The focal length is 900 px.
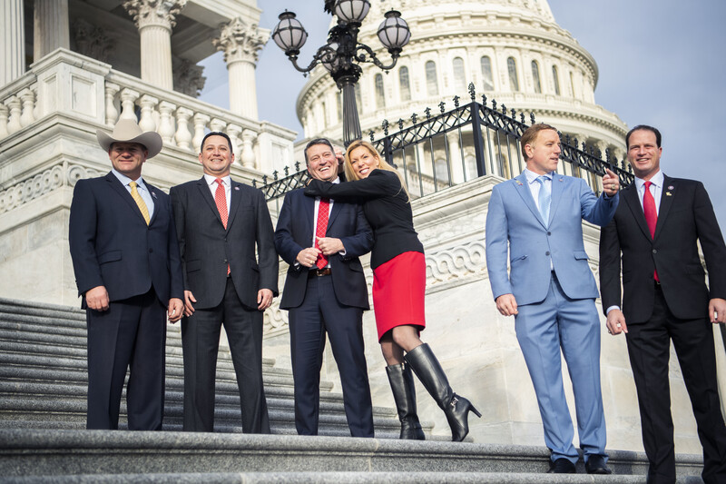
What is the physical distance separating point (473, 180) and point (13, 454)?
6.47 metres

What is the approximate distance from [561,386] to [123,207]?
2865mm

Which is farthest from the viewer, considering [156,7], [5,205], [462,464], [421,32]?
[421,32]

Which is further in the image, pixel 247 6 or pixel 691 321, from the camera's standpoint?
pixel 247 6

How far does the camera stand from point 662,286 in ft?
17.2

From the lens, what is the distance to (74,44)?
21359 millimetres

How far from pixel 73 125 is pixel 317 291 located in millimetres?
8220

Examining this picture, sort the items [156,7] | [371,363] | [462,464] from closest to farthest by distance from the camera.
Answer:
[462,464]
[371,363]
[156,7]

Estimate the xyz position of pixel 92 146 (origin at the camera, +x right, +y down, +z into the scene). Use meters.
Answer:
(-3.87, -1.36, 12.88)

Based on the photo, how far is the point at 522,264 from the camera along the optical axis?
5.73 meters

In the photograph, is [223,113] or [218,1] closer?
[223,113]

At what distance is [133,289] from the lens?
205 inches

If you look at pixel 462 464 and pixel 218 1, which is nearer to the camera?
pixel 462 464

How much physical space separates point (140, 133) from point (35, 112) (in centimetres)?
840

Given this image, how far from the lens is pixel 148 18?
18.5 meters

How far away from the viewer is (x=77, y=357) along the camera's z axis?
7.84m

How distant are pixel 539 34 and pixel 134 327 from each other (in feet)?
249

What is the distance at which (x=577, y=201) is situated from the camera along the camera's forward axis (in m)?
5.88

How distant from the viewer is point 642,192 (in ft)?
18.4

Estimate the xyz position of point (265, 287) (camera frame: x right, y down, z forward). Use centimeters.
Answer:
(-63, 29, 577)

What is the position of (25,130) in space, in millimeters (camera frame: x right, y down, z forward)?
(-4820, -1596, 12883)

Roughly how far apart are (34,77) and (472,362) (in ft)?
26.8

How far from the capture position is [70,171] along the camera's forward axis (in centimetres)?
1243
